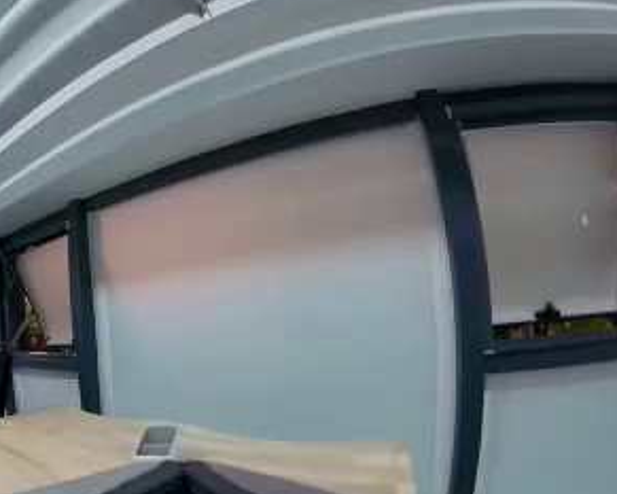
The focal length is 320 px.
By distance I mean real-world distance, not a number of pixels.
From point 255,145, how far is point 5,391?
1.66 m

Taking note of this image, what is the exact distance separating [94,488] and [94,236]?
1784 millimetres

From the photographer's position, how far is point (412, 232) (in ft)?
4.00

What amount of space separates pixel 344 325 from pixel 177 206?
89.7cm

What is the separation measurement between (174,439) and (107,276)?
1.13 meters

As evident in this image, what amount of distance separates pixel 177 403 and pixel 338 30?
5.231 feet

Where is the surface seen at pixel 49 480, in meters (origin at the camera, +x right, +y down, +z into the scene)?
(-0.541, 0.525, 0.428)

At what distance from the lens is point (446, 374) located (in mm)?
1126

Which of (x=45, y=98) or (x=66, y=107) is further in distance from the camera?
(x=66, y=107)

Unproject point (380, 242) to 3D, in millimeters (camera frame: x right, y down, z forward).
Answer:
(262, -17, 1231)

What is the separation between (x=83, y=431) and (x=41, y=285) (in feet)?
4.47

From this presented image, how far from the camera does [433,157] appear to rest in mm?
1157

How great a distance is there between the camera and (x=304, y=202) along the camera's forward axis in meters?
1.30

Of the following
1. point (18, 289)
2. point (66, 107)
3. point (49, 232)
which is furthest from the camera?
point (18, 289)

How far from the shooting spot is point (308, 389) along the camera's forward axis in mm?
1187

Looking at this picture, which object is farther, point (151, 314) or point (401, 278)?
point (151, 314)

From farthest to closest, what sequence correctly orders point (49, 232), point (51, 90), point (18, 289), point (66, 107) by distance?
point (18, 289), point (49, 232), point (66, 107), point (51, 90)

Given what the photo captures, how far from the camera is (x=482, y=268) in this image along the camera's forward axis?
3.526 ft

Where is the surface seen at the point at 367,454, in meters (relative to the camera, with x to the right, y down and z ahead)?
(0.175, 0.486, 0.707)

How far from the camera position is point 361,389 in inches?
45.67

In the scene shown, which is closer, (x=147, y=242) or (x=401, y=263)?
(x=401, y=263)

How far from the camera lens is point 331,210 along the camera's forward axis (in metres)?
1.27

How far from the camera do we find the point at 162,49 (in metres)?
0.97
